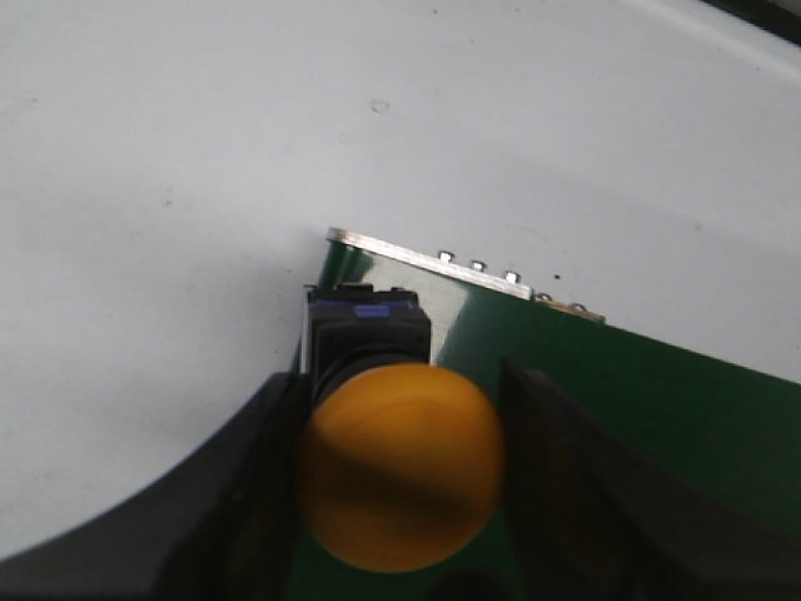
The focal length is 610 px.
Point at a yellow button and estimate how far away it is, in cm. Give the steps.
Pixel: (398, 476)
Edge pixels: (399, 364), (399, 571)
Apparent size = 571 - 364 = 207 px
Physical size ≈ 3.6 cm
Distance from the camera = focal length × physical size / apparent size = 610 × 3.6 / 207 = 10.6 cm
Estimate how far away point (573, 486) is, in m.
0.086
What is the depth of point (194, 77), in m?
0.283
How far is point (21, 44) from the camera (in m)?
0.270
